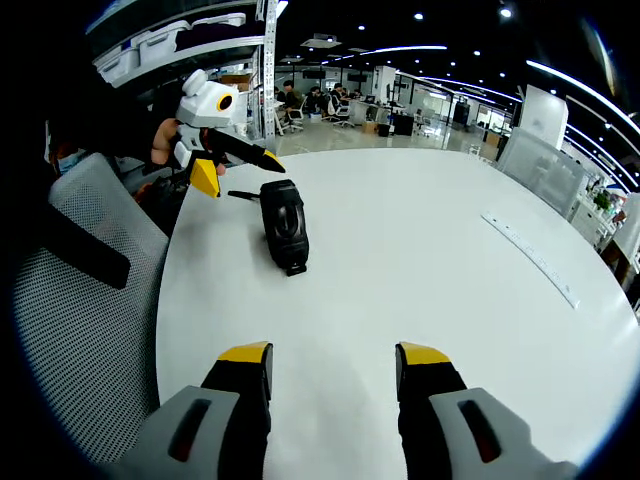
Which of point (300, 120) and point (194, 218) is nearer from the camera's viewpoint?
point (194, 218)

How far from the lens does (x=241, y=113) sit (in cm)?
102.3

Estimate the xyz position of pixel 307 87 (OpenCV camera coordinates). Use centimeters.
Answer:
(-59.0, -448.9, 478.8)

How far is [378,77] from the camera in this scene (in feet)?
14.609

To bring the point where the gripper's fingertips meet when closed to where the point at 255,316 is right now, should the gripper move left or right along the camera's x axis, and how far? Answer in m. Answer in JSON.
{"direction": "left", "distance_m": 0.078}

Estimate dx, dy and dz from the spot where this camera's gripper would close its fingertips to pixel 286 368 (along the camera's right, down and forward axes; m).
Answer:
(-0.040, 0.045, 0.035)

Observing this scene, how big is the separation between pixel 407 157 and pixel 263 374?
70.5 centimetres

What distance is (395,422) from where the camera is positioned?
122 mm

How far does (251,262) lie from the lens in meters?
0.256

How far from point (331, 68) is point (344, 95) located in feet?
3.718

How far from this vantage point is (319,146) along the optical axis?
321.9cm

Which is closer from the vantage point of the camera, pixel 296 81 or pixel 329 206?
pixel 329 206

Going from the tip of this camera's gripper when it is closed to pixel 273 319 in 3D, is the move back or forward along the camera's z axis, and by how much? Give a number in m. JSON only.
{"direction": "forward", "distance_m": 0.072}

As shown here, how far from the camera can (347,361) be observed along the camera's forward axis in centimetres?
16.8

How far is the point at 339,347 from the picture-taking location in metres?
0.179

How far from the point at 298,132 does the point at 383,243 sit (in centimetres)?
432.9

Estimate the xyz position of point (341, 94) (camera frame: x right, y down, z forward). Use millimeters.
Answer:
(351, -4021, 4605)

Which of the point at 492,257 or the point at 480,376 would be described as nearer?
the point at 480,376

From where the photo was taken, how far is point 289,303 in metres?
0.213

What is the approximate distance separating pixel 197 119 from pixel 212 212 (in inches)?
7.14

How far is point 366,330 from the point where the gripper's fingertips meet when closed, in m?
0.077

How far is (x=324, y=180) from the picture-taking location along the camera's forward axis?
440mm

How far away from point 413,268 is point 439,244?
7.7cm

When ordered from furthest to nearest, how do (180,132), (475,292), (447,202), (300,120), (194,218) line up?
1. (300,120)
2. (447,202)
3. (194,218)
4. (475,292)
5. (180,132)

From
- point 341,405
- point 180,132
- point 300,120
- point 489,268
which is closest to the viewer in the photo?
point 341,405

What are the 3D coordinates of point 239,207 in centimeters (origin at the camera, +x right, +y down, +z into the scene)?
(-16.0, -6.9, 35.4)

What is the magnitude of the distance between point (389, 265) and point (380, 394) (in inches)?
6.15
